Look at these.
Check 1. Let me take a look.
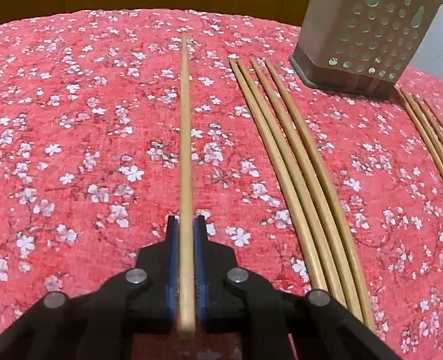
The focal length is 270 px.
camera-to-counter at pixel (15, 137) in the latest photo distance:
13.8 cm
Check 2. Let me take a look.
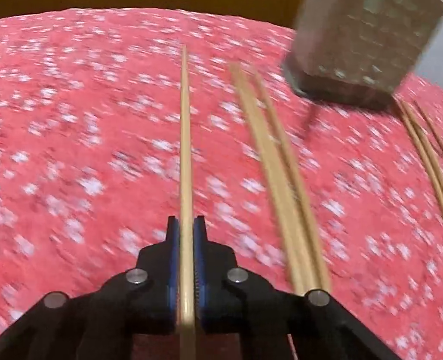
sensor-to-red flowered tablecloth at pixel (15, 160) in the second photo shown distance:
12.7 cm
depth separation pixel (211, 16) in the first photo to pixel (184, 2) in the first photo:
78.7 cm
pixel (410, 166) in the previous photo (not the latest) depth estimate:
19.5 cm
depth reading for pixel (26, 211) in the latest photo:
11.3 cm
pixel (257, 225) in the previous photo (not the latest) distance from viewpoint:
14.0 cm
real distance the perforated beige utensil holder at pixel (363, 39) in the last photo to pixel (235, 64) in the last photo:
11.8 cm
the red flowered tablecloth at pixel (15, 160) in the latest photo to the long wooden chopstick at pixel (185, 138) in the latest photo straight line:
10.9 cm
